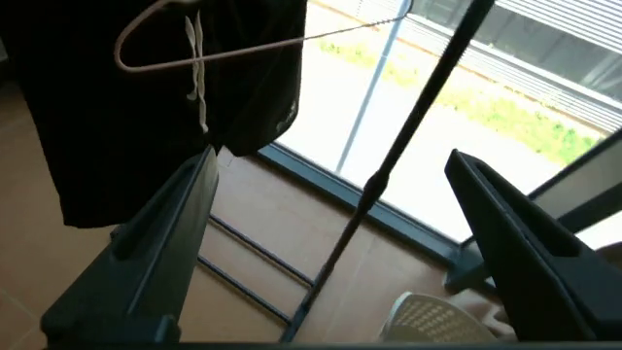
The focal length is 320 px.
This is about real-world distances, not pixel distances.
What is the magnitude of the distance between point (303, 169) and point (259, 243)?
451 mm

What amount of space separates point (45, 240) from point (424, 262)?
152.8 centimetres

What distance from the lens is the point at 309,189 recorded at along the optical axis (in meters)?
1.53

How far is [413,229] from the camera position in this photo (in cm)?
148.1

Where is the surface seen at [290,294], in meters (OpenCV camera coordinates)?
(-0.073, 0.463, 1.235)

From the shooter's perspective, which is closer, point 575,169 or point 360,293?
point 575,169

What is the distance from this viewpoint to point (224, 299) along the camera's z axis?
117.6cm

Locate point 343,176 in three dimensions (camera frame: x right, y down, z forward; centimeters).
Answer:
(18.1, 0.0, 162.4)

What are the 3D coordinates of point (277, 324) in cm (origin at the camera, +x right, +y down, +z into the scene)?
(-11.6, 55.1, 116.6)

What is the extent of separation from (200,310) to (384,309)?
719mm

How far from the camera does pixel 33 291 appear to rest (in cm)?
102.6

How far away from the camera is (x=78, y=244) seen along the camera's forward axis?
114.0cm

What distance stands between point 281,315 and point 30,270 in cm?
87.6

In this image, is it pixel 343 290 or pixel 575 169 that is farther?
pixel 343 290

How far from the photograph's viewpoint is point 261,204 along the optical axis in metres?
1.43

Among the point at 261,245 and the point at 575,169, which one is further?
the point at 261,245

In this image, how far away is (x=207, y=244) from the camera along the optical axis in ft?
4.17

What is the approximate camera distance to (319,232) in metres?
1.42

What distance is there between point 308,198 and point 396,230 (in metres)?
0.43

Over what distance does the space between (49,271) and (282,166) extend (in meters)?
0.98

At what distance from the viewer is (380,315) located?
1.26 meters
